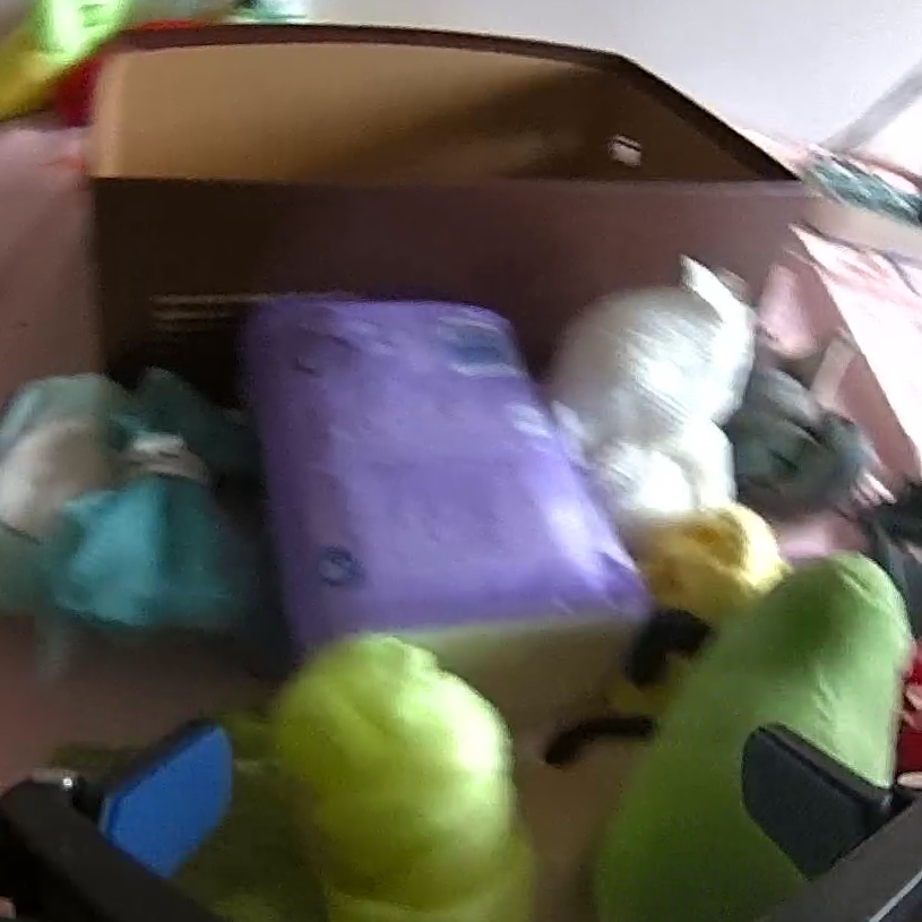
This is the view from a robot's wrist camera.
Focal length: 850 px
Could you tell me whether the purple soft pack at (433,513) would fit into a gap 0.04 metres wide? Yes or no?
No.

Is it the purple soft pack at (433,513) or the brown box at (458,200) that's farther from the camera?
The brown box.

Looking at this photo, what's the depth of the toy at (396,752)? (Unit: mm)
178 millimetres.

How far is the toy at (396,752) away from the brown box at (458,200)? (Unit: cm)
19 centimetres.

